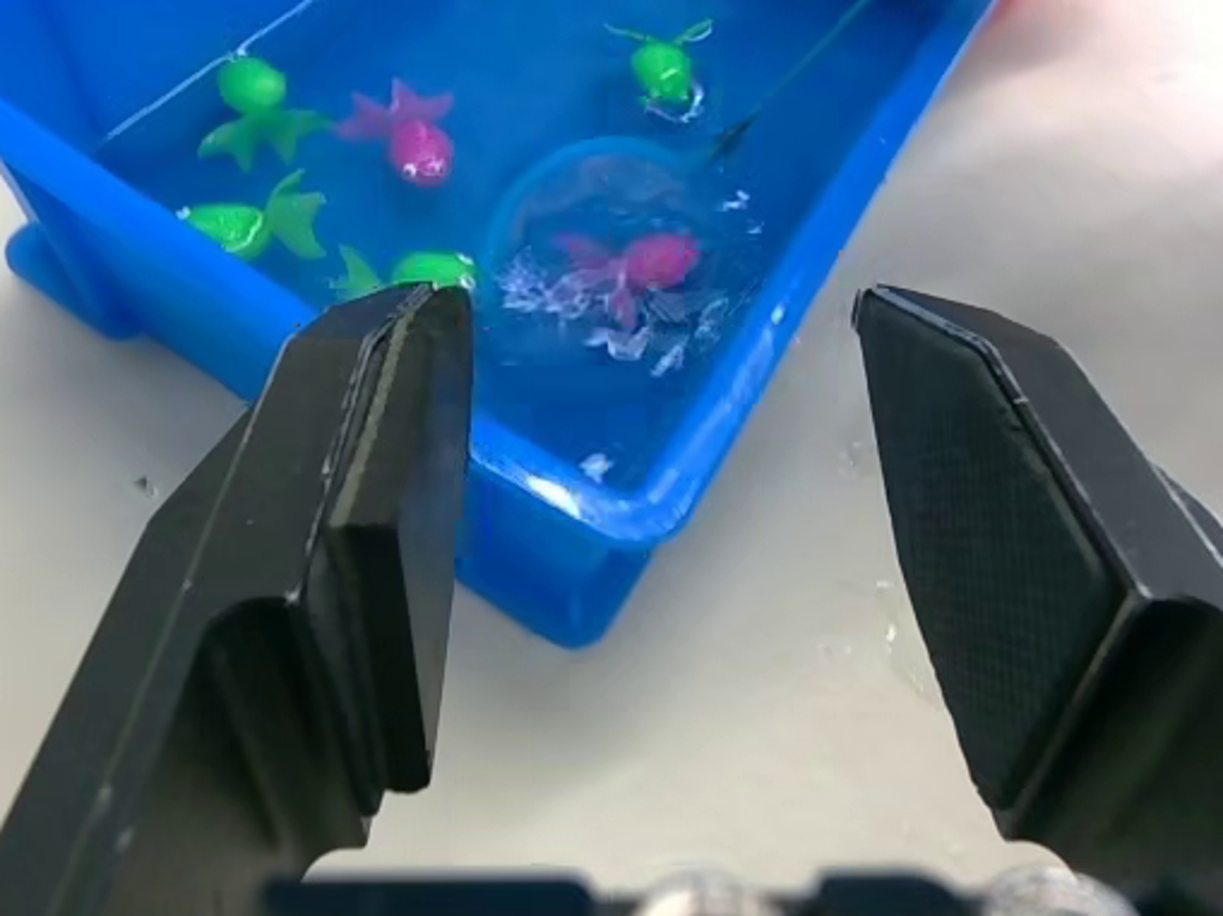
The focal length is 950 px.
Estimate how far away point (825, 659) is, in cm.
22.1
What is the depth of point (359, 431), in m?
0.064
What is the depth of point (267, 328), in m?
0.162
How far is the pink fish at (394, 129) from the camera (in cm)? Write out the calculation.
True size ≈ 2.8 cm
Endpoints: (353, 118), (452, 145)
Size in pixels = √((452 - 353)² + (145 - 118)²) = 103 px
Distance from the camera = focal length · true size / size in pixels = 950 · 2.8 / 103 = 25.8 cm
